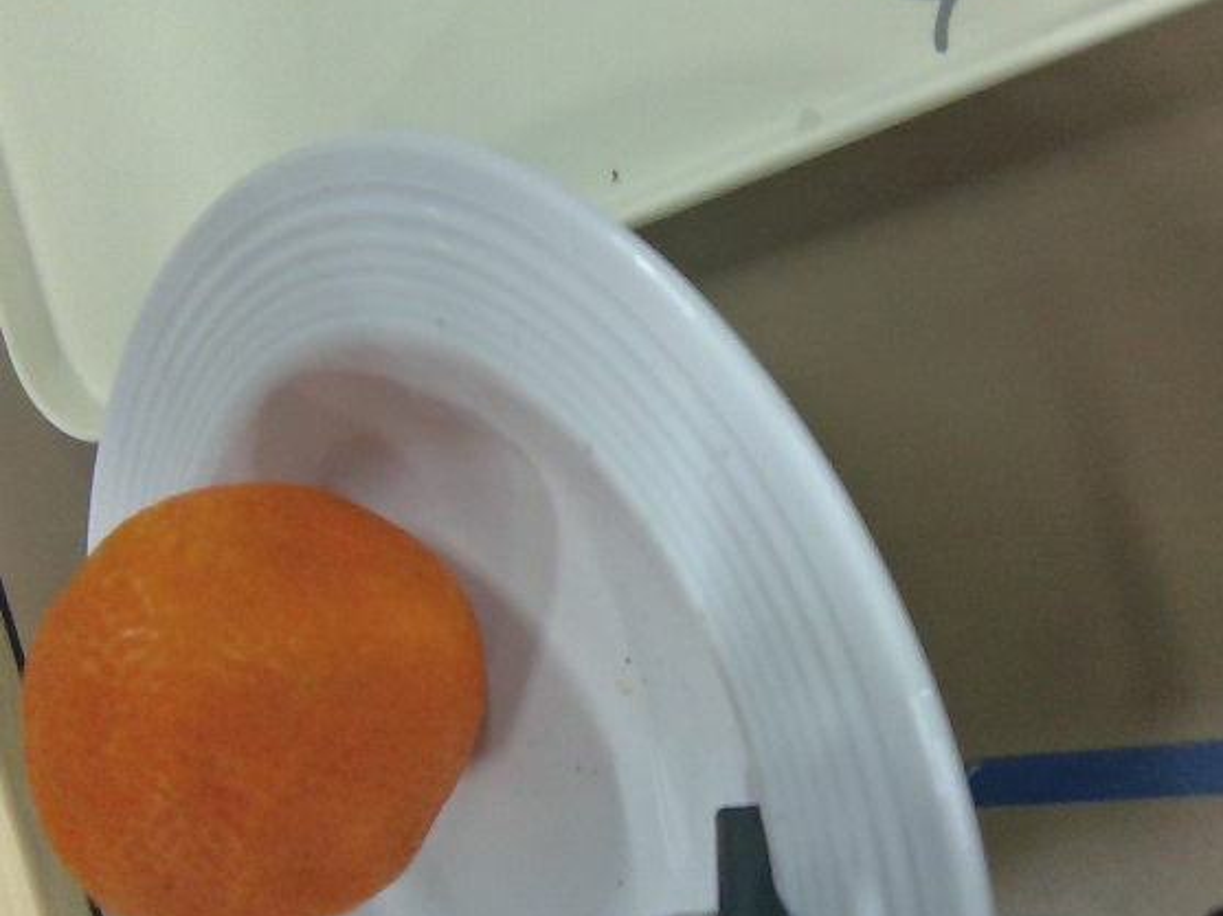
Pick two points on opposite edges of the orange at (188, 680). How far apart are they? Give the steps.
True span ≈ 7.4 cm
Edge pixels: (56, 604), (432, 822)
Span in the image = √((432 − 56)² + (822 − 604)²) = 435 px
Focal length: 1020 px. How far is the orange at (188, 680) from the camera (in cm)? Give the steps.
Distance from the camera = focal length × true span / span in the image = 1020 × 7.4 / 435 = 17.4 cm
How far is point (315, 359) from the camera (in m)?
0.166
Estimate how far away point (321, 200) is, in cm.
15.3
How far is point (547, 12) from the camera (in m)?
0.203
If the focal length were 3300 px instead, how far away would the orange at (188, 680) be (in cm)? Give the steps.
Distance from the camera = focal length × true span / span in the image = 3300 × 7.4 / 435 = 56.1 cm
